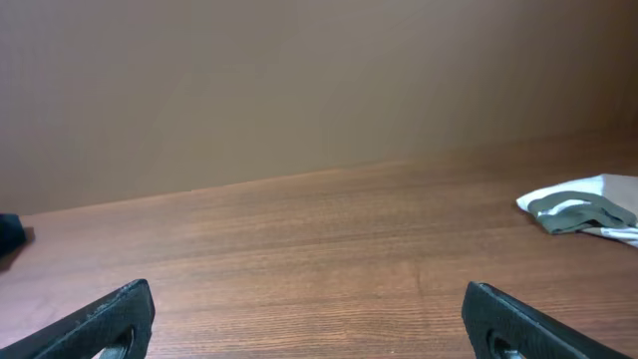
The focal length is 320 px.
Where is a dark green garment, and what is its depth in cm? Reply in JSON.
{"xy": [599, 213], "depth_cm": 33.7}
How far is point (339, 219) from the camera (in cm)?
46.5
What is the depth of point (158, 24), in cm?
51.7
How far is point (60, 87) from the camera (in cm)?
57.7
